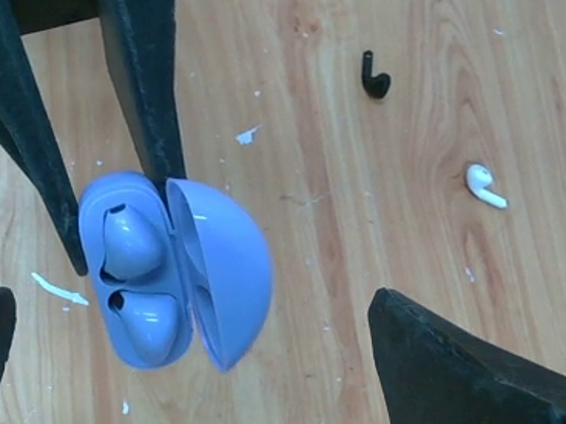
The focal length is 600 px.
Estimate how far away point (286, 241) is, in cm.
34.7
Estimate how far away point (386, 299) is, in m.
0.141
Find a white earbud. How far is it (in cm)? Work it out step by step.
Position in the image: (478, 176)
Edge pixels: (470, 165), (495, 208)
Size in the image = √((495 - 470)² + (208 - 165)²) = 50 px
Actual size ≈ 3.1 cm
Depth = focal length · actual size / size in the image = 600 · 3.1 / 50 = 37.2 cm
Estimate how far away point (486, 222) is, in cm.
37.2
